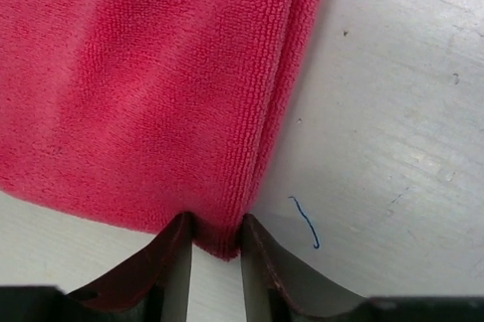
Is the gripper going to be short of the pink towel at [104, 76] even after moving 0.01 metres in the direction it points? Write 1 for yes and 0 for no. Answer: 1
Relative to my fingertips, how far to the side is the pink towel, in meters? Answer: Left: 0.038 metres
